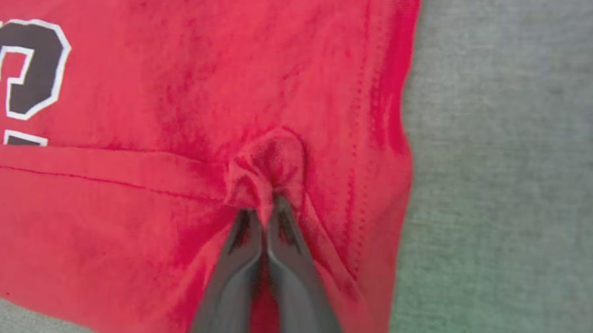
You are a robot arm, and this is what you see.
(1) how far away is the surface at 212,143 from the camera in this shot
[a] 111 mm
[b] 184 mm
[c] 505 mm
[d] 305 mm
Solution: [a]
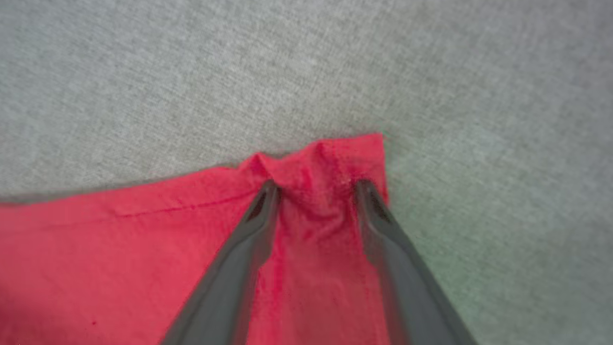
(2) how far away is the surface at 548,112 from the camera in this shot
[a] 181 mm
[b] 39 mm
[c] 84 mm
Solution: [c]
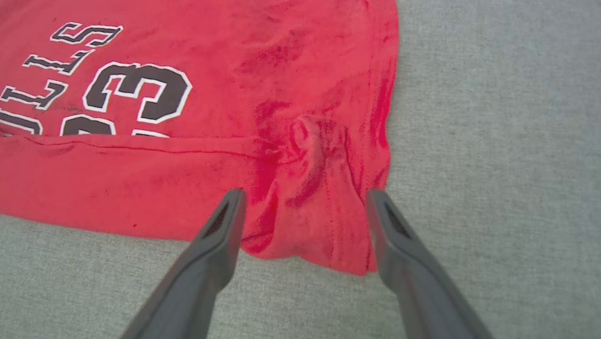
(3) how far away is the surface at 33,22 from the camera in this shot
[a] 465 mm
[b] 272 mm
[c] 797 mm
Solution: [b]
